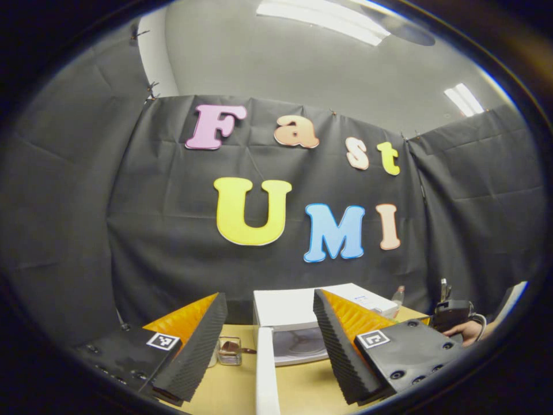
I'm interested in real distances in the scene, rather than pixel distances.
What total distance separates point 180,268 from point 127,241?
0.287m

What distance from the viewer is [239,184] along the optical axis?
32.34 inches

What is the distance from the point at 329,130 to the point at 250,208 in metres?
0.750

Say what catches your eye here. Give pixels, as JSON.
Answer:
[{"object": "small glass container", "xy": [229, 350]}]

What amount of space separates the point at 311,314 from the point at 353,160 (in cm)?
96.2

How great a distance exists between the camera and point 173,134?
0.777 metres

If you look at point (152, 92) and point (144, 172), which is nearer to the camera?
point (144, 172)

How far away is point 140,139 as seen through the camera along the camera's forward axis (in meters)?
0.694

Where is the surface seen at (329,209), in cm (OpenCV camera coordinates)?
(27.2, 1.1, 92.3)

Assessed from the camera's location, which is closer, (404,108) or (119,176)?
(119,176)

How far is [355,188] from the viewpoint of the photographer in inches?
39.00

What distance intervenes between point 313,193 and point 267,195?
0.777ft

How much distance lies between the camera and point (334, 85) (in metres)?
1.739

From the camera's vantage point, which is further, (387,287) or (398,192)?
(398,192)

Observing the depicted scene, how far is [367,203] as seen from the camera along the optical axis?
3.268 ft

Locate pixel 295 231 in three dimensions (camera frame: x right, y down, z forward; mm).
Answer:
(91, 127, 853)

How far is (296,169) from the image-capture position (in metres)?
0.923

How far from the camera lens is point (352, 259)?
0.904 m
